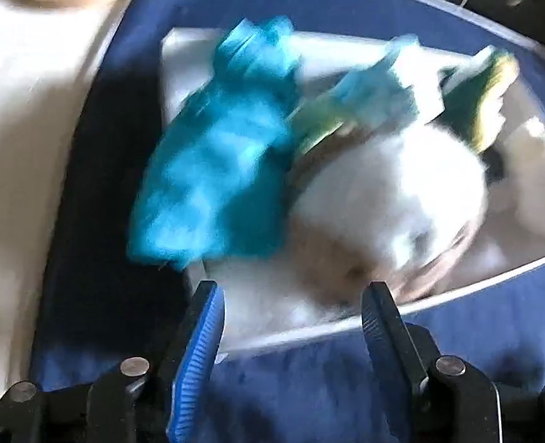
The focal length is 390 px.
* **depth at the spot at x=434, y=309:** 21.6 cm
* **the spot at x=541, y=29 observed depth:** 112.6 cm
* **distance camera to the spot at x=361, y=0:** 36.3 cm
* **closest between the spot at x=308, y=56 and the spot at x=490, y=63:** the spot at x=490, y=63
* **camera proximity the spot at x=237, y=264 vs the spot at x=476, y=340:** the spot at x=237, y=264
